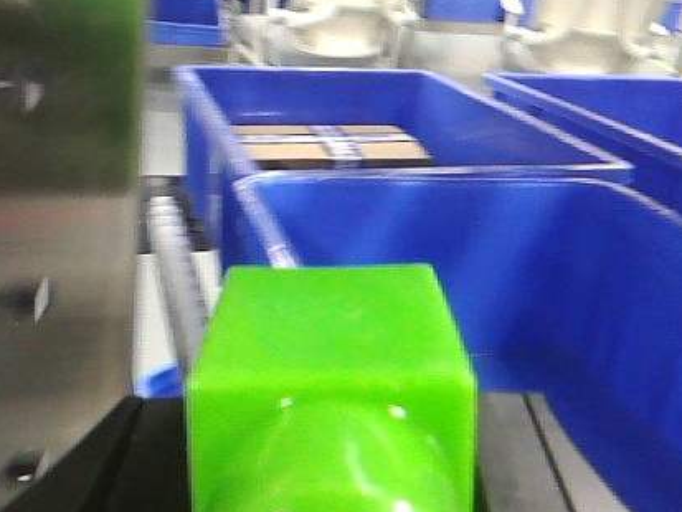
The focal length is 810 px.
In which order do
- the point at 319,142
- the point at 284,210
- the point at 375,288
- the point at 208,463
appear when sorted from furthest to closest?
the point at 319,142
the point at 284,210
the point at 375,288
the point at 208,463

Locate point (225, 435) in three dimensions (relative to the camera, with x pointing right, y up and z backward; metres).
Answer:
(-0.012, -0.019, -0.088)

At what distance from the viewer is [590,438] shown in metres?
0.60

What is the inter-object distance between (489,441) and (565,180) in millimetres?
605

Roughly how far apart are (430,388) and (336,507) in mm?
17

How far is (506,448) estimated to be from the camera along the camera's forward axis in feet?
0.33

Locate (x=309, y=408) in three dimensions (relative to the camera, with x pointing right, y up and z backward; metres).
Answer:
(-0.003, -0.016, -0.088)

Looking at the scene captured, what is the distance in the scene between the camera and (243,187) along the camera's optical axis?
61.0cm

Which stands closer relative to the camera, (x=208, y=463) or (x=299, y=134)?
(x=208, y=463)

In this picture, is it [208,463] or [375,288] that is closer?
[208,463]

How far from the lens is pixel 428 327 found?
9.9 centimetres

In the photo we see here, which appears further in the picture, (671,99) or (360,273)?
(671,99)

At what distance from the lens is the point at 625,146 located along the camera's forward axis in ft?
2.74

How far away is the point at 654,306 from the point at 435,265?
0.17m

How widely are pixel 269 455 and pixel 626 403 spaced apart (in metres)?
0.61

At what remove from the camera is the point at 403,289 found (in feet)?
0.36

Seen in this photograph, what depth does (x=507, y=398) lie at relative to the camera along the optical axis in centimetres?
10.9

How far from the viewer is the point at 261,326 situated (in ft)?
0.33

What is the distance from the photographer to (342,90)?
38.42 inches

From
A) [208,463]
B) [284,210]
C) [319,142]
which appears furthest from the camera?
[319,142]

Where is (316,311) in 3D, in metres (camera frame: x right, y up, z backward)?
(-0.003, -0.007, -0.103)

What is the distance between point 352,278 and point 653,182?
751 mm

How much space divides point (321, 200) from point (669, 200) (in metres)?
0.36
